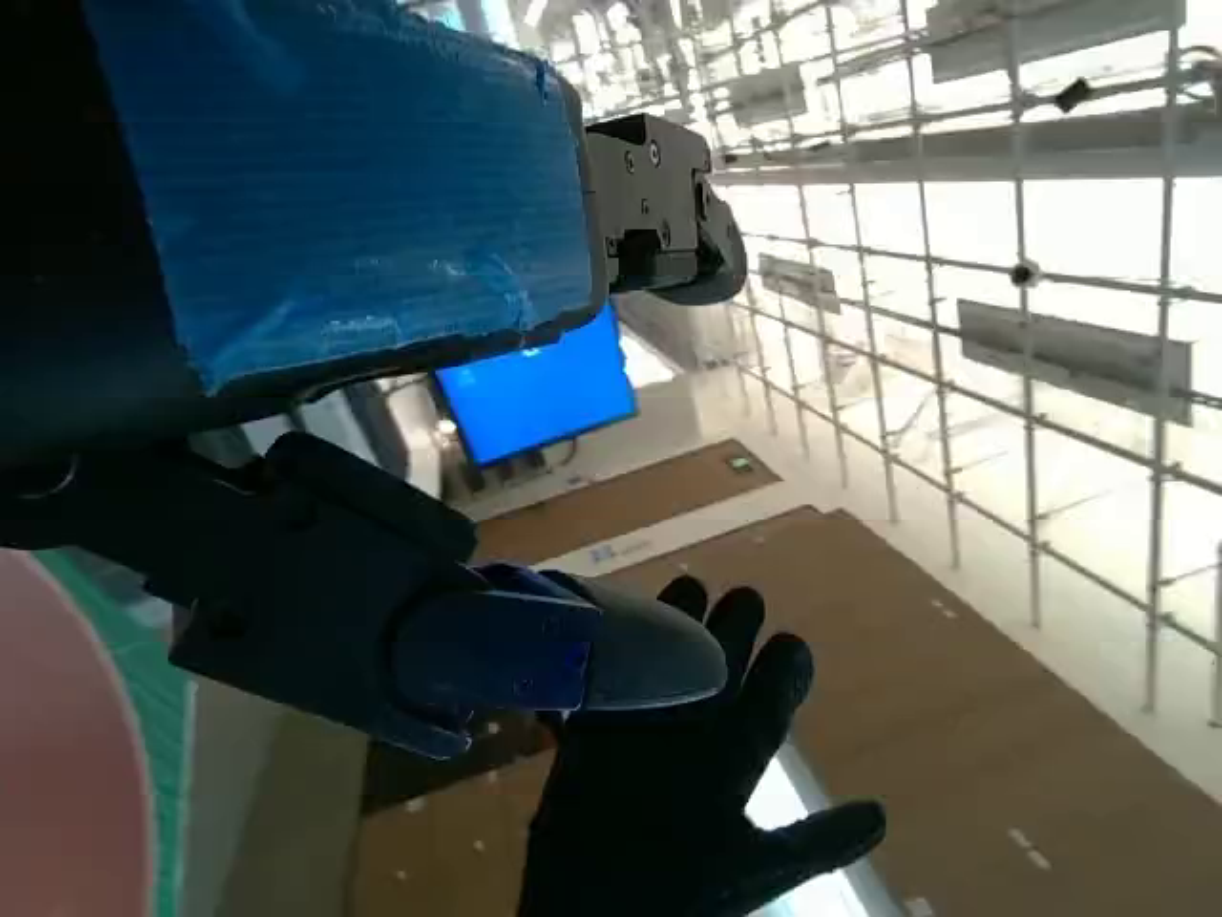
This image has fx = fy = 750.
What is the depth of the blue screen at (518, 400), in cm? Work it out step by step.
True size ≈ 33.0 cm
Edges: (457, 425), (625, 357)
Apparent size = √((625 - 457)² + (425 - 357)²) = 181 px
Depth = focal length · true size / apparent size = 750 · 33.0 / 181 = 136.7 cm
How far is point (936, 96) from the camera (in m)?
2.76
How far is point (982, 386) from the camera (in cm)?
310.8
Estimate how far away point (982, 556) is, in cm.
319.3
